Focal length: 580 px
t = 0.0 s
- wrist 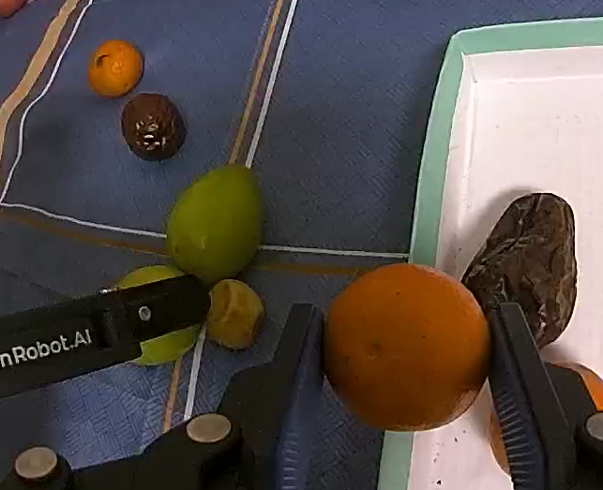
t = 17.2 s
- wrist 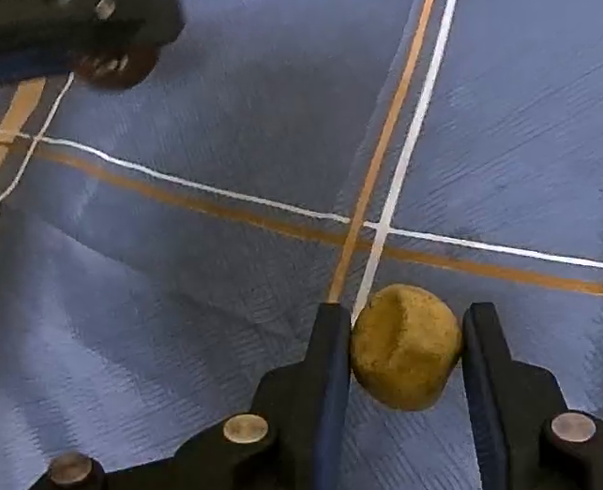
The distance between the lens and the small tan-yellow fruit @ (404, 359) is 106 millimetres.
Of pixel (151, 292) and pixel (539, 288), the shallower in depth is pixel (539, 288).
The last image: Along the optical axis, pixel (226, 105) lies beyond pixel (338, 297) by 52 millimetres.
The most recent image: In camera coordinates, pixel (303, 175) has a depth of 207 millimetres.
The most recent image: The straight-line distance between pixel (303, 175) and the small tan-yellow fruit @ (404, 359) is 112 millimetres.
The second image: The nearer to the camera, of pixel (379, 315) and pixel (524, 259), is pixel (379, 315).
